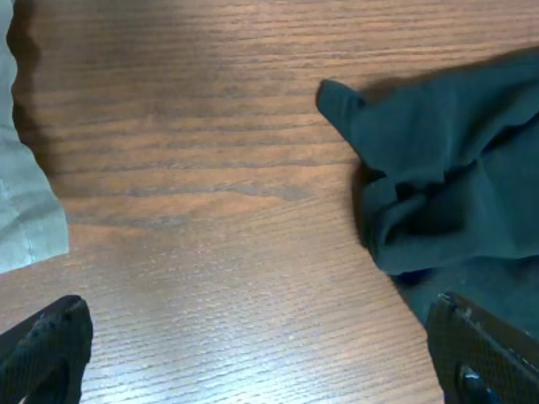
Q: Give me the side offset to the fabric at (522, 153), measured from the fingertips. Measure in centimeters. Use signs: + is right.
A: 18.6
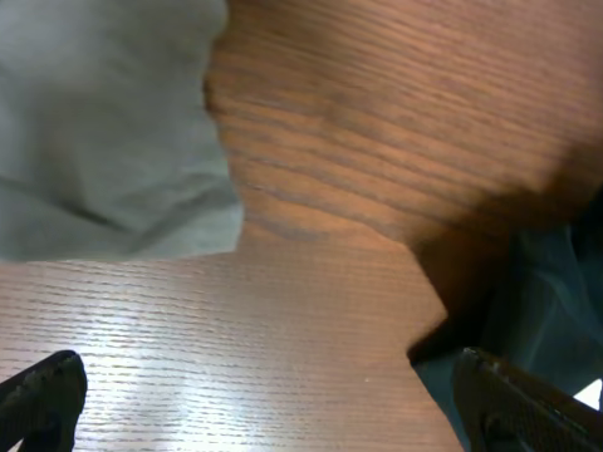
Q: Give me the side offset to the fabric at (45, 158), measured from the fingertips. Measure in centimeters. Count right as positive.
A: -7.0
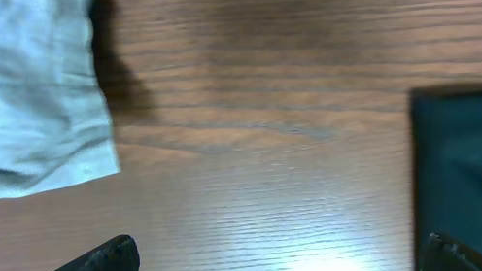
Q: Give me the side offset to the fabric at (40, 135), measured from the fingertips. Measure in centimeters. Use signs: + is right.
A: -13.6
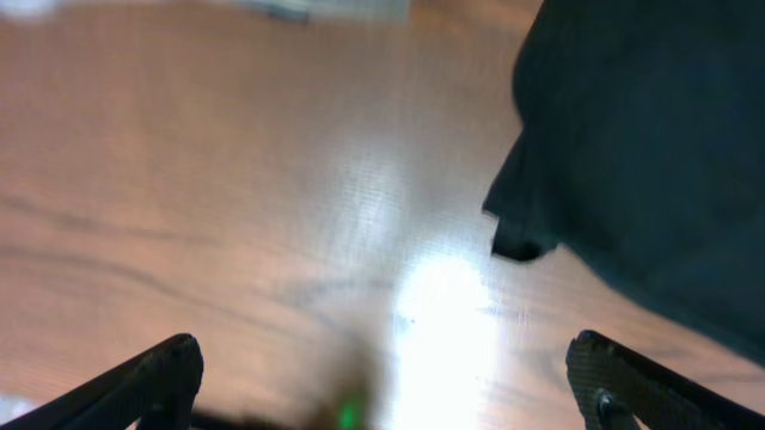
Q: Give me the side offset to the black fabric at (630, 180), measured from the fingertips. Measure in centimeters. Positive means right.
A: 15.6
